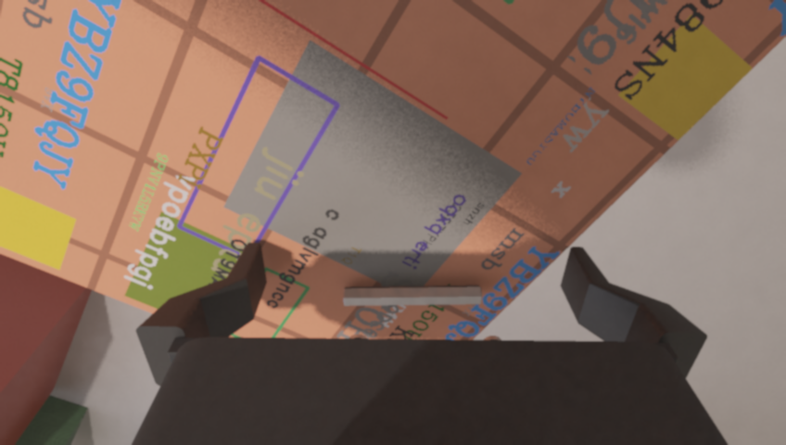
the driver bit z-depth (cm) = 17
